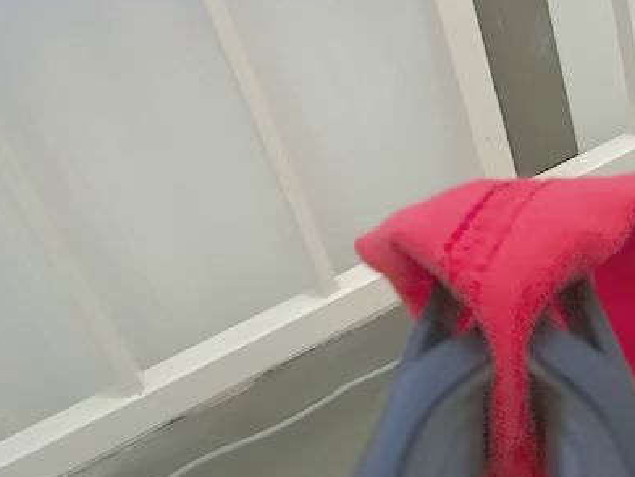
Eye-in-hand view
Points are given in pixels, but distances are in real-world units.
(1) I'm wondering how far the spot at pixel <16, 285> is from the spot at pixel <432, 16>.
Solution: 21.6 inches
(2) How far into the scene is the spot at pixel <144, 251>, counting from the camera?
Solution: 38.7 inches
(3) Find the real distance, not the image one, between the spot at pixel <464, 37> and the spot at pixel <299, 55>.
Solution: 10.6 inches
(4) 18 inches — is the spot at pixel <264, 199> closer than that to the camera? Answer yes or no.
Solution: no
